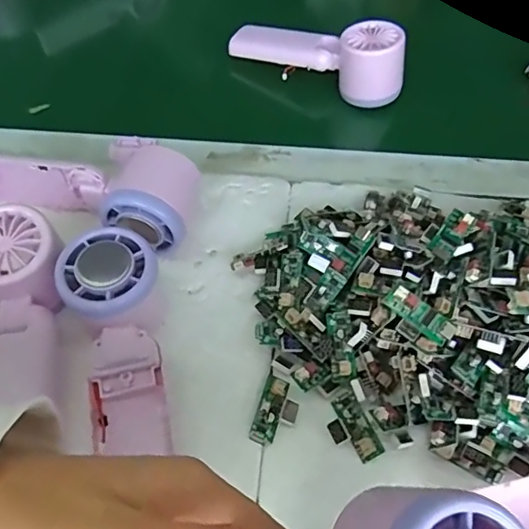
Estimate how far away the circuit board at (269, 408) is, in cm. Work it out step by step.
Opposite edges: (280, 378), (259, 443)
Real size ~ 3.9 cm
Size in the image = sqrt((280 - 259)**2 + (443 - 378)**2) = 68 px
Focal length ~ 530 px
Depth = focal length * real size / size in the image = 530 * 3.9 / 68 = 30.4 cm
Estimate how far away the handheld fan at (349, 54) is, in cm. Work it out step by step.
Opposite edges: (227, 50), (405, 50)
Real size ~ 16.4 cm
Size in the image = 405 - 227 = 178 px
Depth = focal length * real size / size in the image = 530 * 16.4 / 178 = 48.8 cm
